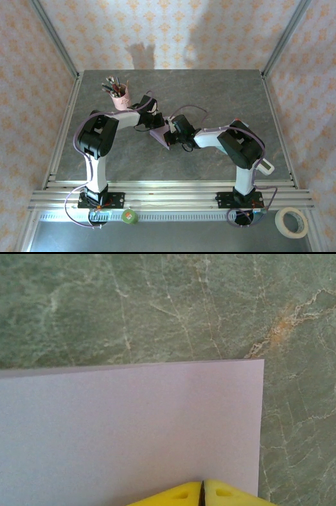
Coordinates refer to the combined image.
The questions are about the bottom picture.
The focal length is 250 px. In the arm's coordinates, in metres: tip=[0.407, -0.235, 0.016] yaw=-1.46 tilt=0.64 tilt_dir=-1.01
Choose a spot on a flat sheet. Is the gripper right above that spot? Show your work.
Flat sheet: pixel (124, 438)
Spot straight below the gripper: (200, 493)
Offset right in the picture ≈ -0.026 m
Offset up in the picture ≈ 0.027 m
Picture right, in the arm's axes = (cos(yaw), sin(yaw)) = (cos(-1.46), sin(-1.46)) = (0.111, -0.994)
Picture up, in the arm's axes = (-sin(yaw), cos(yaw)) = (0.994, 0.111)
Move = offset right × picture right + offset up × picture up = -0.026 × (0.111, -0.994) + 0.027 × (0.994, 0.111) = (0.024, 0.029) m
Target = tip + move = (0.407, -0.235) + (0.024, 0.029) = (0.431, -0.206) m
Distance to move = √(0.024² + 0.029²) = 0.038 m
Lined up (within 0.02 m)? 0.038 ≥ 0.02, so no
